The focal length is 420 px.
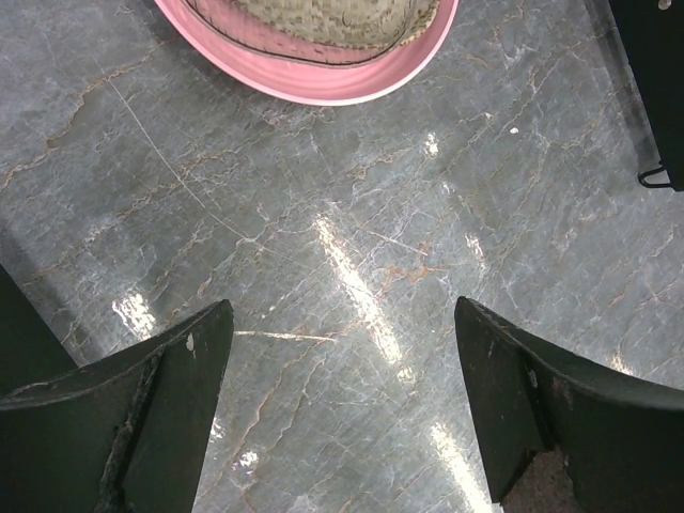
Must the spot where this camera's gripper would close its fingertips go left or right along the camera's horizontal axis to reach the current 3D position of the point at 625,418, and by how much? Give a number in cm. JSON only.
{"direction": "right", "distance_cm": 4.0}

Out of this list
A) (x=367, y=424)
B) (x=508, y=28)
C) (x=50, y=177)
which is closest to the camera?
(x=50, y=177)

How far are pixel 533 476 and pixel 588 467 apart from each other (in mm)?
23

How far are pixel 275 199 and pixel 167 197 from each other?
0.062 metres

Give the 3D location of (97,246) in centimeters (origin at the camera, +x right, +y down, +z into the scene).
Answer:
(-13.7, -0.6, 22.7)

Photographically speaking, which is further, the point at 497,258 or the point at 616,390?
the point at 497,258

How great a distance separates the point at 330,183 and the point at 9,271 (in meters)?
0.183

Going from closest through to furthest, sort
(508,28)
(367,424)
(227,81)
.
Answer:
(227,81) < (367,424) < (508,28)

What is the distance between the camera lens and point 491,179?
1.052 feet

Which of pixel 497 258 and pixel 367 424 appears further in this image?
pixel 497 258

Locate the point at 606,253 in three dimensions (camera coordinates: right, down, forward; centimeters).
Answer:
(23.2, -0.4, 37.4)

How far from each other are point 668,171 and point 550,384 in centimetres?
37.8

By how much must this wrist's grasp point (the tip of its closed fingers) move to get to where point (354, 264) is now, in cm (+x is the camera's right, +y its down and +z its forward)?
(0.6, -1.4, 13.4)

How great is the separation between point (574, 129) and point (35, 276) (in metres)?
0.395

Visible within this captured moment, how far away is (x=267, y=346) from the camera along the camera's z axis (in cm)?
26.6

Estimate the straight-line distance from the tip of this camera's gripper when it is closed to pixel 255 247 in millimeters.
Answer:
125

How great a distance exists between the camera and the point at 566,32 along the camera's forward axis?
1.112ft

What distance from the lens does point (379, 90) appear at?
251 millimetres

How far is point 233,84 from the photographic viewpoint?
247 millimetres

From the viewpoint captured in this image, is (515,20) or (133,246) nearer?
(133,246)

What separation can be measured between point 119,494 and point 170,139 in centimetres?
20.3

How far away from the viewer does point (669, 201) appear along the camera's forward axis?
401mm

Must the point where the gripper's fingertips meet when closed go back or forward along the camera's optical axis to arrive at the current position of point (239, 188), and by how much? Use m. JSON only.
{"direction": "forward", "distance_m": 0.103}

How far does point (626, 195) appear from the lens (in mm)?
379

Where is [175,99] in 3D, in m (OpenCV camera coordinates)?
(-0.098, -0.090, 0.236)

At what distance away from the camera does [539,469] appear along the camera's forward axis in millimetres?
84

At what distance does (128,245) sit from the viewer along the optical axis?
23.3cm
